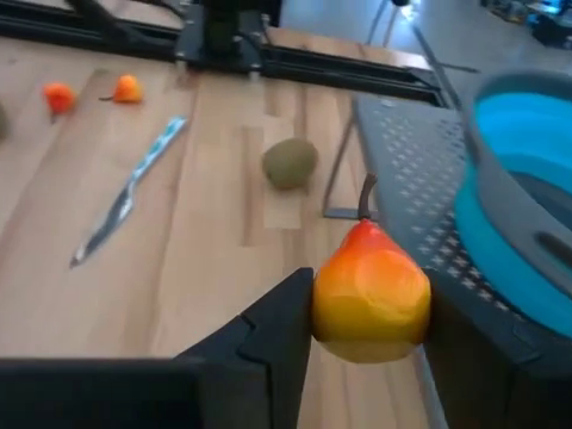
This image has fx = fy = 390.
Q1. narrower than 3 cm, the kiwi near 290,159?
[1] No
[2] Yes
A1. [1]

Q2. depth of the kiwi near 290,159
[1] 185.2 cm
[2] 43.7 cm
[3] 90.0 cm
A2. [2]

